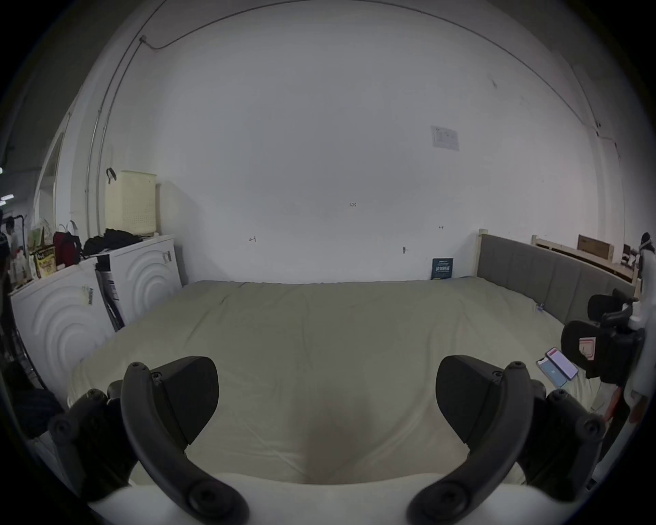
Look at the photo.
Estimate the distance that separates pixel (x=451, y=392) and pixel (x=268, y=99).
Options: 155 cm | 81 cm
-> 155 cm
Estimate depth: pixel (x=225, y=417).
Options: 94 cm | 54 cm | 31 cm
-> 31 cm
Which is closer to the camera if you compare pixel (x=451, y=392) and pixel (x=270, y=334)?
Options: pixel (x=451, y=392) | pixel (x=270, y=334)
-> pixel (x=451, y=392)
So which is further, pixel (x=268, y=99) or pixel (x=343, y=426)?
Options: pixel (x=268, y=99) | pixel (x=343, y=426)
-> pixel (x=268, y=99)
pixel (x=342, y=186) further than 230 cm from cam
Options: No | Yes
-> No
